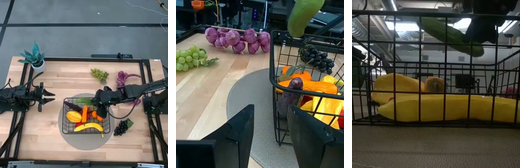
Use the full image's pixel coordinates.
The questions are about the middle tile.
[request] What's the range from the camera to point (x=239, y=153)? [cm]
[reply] 6.0 centimetres.
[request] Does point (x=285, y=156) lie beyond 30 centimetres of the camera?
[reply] No.
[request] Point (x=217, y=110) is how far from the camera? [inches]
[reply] 12.3 inches.
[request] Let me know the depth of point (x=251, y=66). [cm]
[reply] 49.8 centimetres.
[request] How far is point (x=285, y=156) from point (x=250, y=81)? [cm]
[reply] 22.8 centimetres.
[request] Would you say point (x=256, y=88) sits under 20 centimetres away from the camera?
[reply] No.
